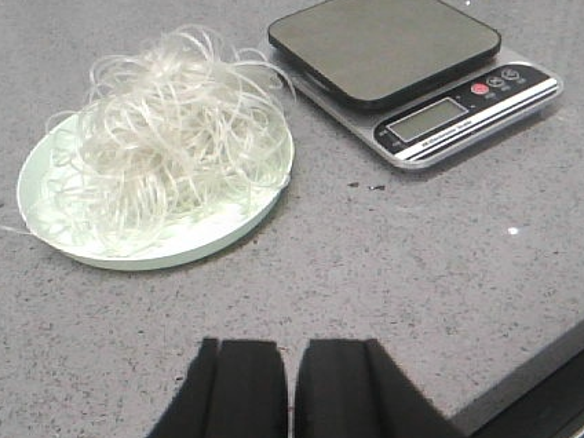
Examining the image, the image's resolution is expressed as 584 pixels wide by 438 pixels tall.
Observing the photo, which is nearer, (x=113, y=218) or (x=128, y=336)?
(x=128, y=336)

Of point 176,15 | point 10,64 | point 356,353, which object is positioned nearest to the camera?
point 356,353

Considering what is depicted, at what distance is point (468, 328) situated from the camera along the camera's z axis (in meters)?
0.36

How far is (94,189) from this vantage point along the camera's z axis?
0.42 metres

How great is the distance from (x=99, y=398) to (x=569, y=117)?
362mm

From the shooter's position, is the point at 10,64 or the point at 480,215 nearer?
the point at 480,215

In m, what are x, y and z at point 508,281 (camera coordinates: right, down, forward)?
(0.121, 0.035, 0.377)

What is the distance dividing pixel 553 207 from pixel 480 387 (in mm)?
142

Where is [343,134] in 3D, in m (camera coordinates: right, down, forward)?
(0.037, -0.061, 0.487)

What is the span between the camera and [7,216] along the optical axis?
455mm

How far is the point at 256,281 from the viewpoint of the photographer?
393mm

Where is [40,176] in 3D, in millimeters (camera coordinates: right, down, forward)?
(-170, -28, 459)

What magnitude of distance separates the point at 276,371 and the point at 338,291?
0.28 meters

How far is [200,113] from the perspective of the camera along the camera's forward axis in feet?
1.35

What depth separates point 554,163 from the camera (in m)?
0.45

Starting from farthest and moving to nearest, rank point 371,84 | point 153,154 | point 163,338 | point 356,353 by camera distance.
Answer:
point 371,84
point 153,154
point 163,338
point 356,353

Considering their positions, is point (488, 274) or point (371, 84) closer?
point (488, 274)

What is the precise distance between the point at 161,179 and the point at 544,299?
231 millimetres

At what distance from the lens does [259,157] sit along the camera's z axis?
0.44 m

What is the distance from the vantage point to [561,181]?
0.43 metres

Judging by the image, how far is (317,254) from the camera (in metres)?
0.41

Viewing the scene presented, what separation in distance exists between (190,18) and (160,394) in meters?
0.41

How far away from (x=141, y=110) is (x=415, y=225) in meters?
0.18
